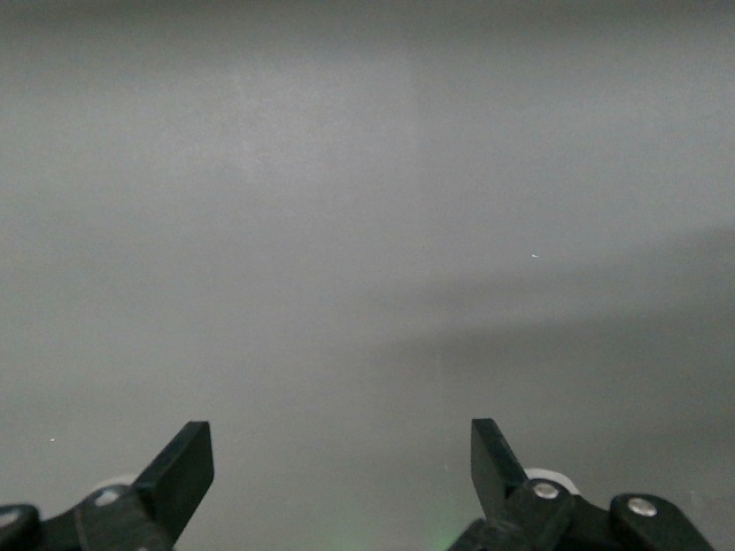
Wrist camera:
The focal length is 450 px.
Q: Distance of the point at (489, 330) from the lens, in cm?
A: 59.5 cm
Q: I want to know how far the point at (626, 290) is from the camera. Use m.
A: 0.583 m
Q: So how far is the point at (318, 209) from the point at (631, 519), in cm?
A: 50.8 cm
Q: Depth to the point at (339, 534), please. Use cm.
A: 66.3 cm
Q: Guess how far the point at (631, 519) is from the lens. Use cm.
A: 9.3 cm
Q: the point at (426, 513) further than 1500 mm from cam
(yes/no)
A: No
